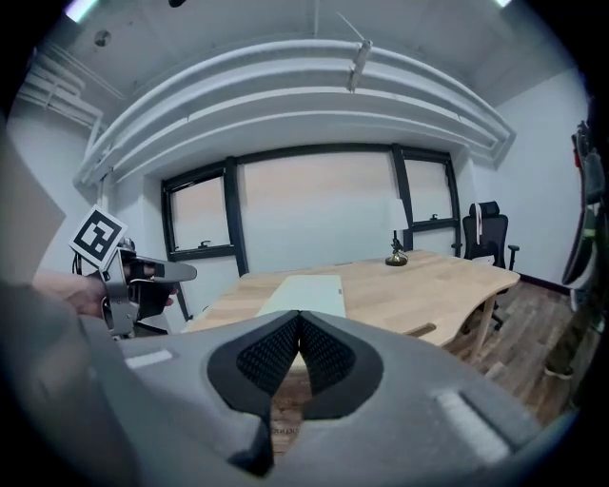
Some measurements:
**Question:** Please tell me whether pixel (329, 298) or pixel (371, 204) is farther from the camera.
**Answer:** Pixel (371, 204) is the farther one.

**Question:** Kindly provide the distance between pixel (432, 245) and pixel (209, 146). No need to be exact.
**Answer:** The distance is about 2.4 metres.

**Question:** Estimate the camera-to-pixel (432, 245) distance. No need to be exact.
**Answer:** Looks like 1.3 metres.

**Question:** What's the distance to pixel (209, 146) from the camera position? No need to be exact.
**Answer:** The camera is 0.9 metres from pixel (209, 146).

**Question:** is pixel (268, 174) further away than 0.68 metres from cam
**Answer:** yes

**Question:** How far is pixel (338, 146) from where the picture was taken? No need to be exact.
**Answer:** Pixel (338, 146) sits about 1.2 metres away.

